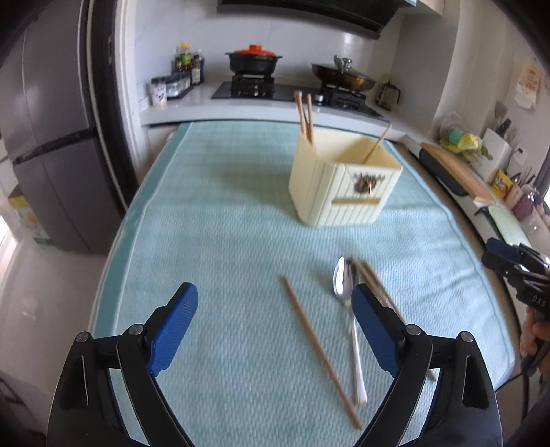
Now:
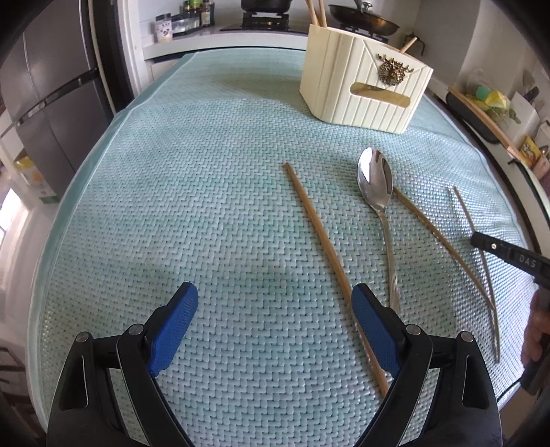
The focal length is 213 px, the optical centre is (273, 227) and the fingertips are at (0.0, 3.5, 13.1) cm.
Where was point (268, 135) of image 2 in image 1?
[268, 248]
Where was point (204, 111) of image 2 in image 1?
[212, 219]
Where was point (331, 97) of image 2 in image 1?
[316, 208]
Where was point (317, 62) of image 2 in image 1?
[304, 176]
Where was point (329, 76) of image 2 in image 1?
[314, 194]
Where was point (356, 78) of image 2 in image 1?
[336, 194]
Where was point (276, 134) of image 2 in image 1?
[274, 246]
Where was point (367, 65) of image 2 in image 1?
[346, 183]
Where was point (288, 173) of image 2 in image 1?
[285, 285]
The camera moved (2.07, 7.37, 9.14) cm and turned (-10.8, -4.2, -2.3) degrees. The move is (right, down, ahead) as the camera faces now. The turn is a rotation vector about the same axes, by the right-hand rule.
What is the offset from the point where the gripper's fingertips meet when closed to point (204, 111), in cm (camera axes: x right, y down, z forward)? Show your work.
Match in image 1: (212, 219)
Lens distortion: too large to triangulate
Depth by eye ≈ 23.9 cm
Right of the camera ≈ -9.1 cm
Down from the camera ≈ -15.3 cm
Offset = (right, down, depth) − fingertips = (-9.1, -15.3, 23.9) − (0.0, 3.5, 13.1) = (-9.1, -18.8, 10.8) cm
Is that point where the fingertips would close? no
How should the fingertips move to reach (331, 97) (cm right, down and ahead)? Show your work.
Match in image 1: (316, 208)
Lens distortion: too large to triangulate
Depth by eye ≈ 21.5 cm
Right of the camera ≈ 7.0 cm
Down from the camera ≈ -15.8 cm
Offset = (right, down, depth) − fingertips = (7.0, -15.8, 21.5) − (0.0, 3.5, 13.1) = (7.0, -19.3, 8.4) cm
Is that point where the fingertips would close? no
